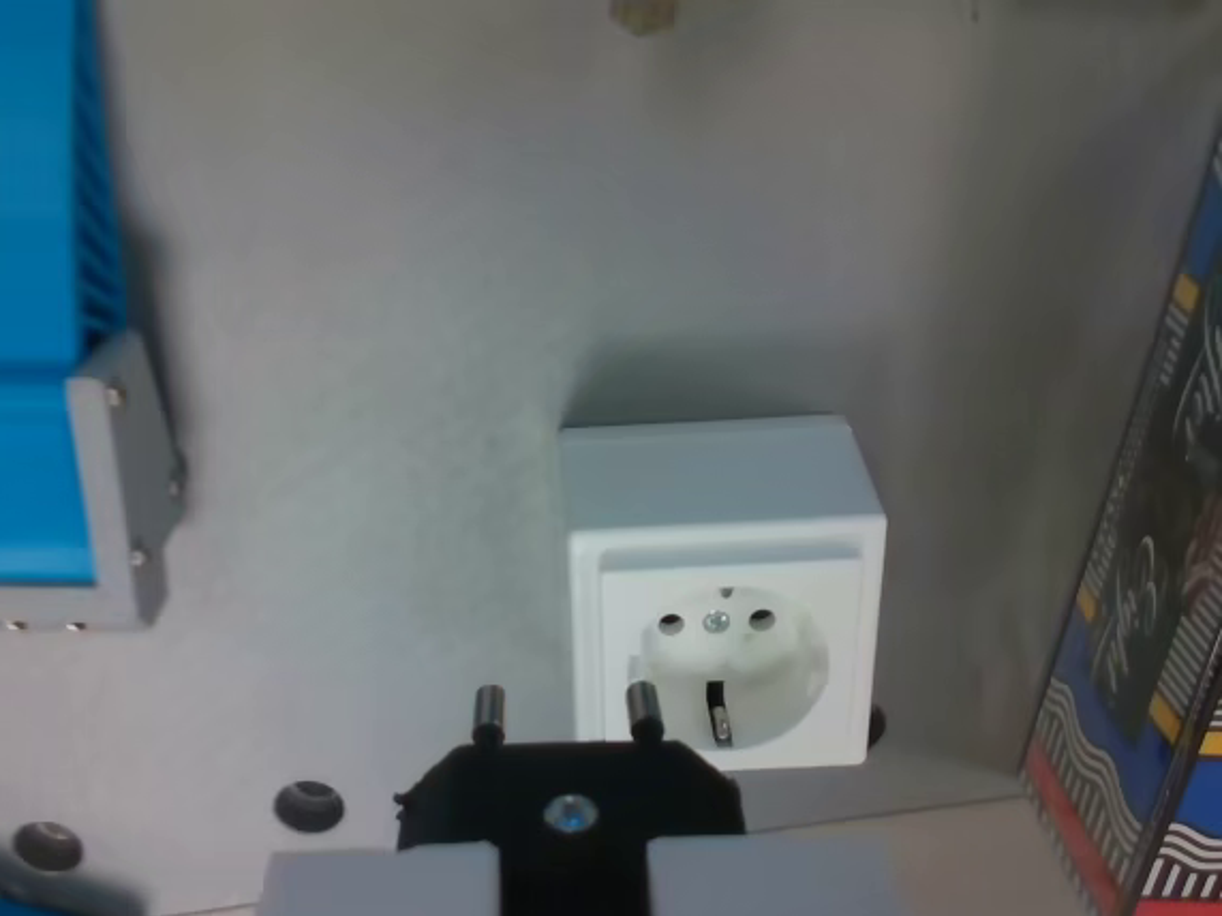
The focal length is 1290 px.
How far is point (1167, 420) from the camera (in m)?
0.268
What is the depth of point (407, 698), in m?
0.323
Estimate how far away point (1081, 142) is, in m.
0.257
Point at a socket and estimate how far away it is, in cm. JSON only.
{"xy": [724, 544], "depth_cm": 25.0}
